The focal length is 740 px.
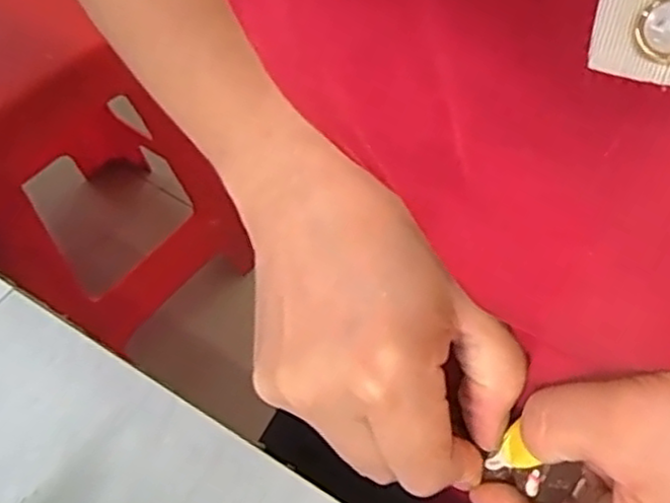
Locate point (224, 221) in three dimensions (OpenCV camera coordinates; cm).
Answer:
(-16.8, -4.5, 118.3)

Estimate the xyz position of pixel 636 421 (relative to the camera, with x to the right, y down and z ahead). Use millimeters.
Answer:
(81, 45, 189)

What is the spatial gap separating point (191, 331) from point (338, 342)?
104.6 cm

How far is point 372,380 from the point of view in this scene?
7.57 inches

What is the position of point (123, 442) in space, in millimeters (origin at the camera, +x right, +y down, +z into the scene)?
(-77, 70, 279)

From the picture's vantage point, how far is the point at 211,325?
1.240 meters

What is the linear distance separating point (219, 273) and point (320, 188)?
106.5 cm

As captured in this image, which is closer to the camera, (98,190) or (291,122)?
(291,122)

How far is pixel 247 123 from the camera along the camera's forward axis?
243mm

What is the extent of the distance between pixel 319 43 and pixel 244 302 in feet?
3.701

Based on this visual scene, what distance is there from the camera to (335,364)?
19.7 centimetres

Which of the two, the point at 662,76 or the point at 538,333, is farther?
the point at 538,333

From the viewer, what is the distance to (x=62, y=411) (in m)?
0.290

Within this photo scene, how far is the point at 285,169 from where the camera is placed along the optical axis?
228 mm

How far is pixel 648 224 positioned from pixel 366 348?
7.9cm

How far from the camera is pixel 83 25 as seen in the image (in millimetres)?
990

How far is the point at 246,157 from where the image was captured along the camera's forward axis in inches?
9.41

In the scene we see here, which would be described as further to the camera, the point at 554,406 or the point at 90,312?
the point at 90,312

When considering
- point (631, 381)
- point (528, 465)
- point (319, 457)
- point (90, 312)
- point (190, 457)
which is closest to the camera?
point (631, 381)

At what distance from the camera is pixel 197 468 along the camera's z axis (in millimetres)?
270

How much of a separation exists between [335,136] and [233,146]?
0.176 feet

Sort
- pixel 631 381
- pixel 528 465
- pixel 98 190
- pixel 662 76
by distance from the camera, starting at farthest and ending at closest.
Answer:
pixel 98 190 > pixel 528 465 > pixel 631 381 > pixel 662 76

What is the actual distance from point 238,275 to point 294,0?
112.7 cm
